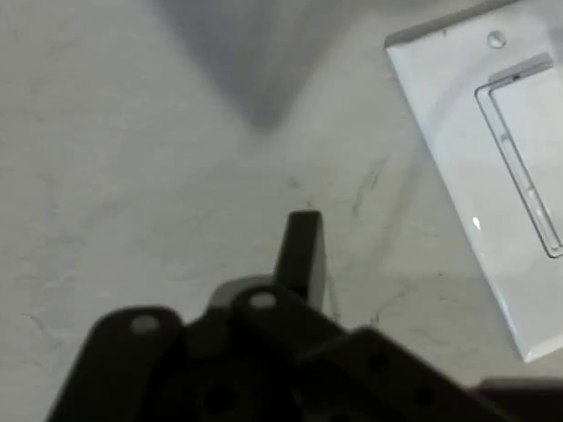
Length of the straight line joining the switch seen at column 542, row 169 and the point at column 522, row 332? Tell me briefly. Roughly 0.056 m.
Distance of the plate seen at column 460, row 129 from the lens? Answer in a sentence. It's about 0.226 m away.
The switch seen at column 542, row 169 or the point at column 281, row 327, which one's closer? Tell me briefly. The point at column 281, row 327, it seems.
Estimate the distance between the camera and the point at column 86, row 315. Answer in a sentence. The point at column 86, row 315 sits about 0.235 m away.
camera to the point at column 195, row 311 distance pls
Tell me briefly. 0.232 m from the camera.
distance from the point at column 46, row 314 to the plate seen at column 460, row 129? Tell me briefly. About 0.152 m apart.
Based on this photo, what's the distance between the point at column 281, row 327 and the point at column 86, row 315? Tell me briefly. Straight line: 0.141 m.
